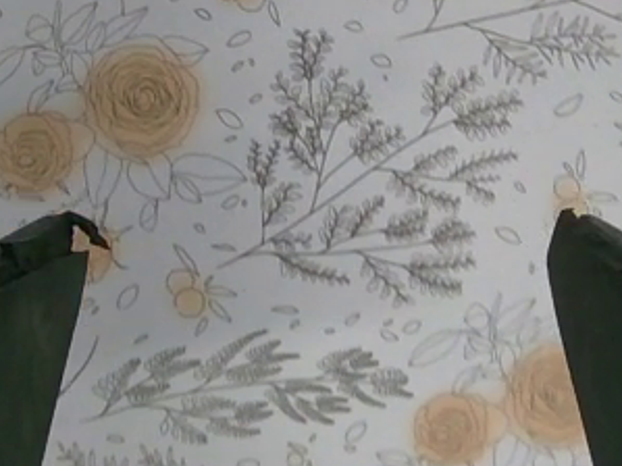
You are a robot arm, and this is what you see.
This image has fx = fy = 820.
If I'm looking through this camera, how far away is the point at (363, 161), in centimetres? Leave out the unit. 28.4
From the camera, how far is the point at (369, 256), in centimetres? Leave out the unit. 28.9
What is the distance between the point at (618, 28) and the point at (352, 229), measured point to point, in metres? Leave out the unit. 0.119
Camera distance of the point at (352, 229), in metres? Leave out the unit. 0.287
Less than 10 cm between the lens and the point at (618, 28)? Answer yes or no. no
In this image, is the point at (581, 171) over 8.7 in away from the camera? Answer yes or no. yes
